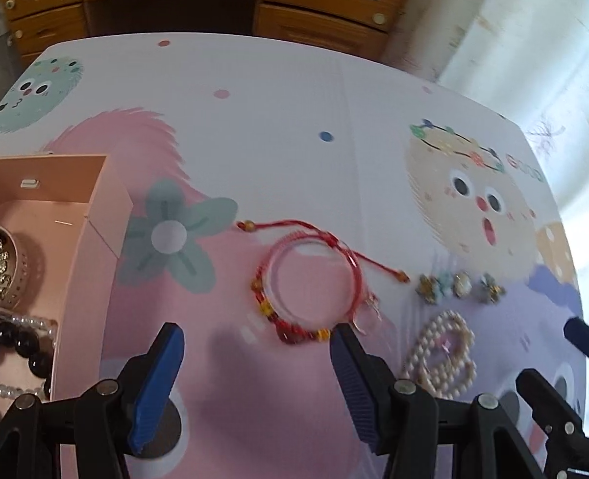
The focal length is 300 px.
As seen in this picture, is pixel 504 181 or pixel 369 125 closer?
pixel 369 125

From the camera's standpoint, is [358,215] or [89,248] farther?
[358,215]

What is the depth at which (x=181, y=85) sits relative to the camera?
0.715ft

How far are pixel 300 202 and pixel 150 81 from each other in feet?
0.57

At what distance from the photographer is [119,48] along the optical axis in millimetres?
231

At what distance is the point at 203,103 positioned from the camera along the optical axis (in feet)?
0.70

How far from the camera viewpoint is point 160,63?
0.745 feet

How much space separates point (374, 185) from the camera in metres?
0.21

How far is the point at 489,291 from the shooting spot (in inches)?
7.71

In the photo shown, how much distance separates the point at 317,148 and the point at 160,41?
21.3 centimetres

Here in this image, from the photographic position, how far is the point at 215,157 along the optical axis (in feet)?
0.63

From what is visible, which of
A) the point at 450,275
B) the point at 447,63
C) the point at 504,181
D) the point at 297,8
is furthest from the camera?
the point at 297,8

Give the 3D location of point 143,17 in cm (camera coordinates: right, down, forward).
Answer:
(-39.0, -62.0, 58.2)

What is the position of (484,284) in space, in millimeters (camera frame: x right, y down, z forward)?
(150, 34, 199)

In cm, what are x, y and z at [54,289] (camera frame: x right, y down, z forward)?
(-13.6, 2.8, 13.0)

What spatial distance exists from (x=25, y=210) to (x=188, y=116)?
13.9cm

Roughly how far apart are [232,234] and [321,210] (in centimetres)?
5.9

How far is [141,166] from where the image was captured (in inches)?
6.98

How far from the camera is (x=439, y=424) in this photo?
0.07 meters

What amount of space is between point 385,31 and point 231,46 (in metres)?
0.58

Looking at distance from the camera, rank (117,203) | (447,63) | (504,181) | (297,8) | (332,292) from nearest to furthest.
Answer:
(117,203) < (332,292) < (504,181) < (447,63) < (297,8)

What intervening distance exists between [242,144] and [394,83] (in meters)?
0.20

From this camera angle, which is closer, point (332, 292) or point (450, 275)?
point (332, 292)
